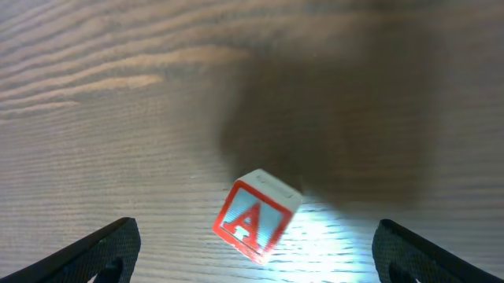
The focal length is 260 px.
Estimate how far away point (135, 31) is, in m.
0.16
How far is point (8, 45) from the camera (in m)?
0.20
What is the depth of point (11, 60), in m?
0.20
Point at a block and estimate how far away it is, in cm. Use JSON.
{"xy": [256, 224], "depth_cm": 11.1}
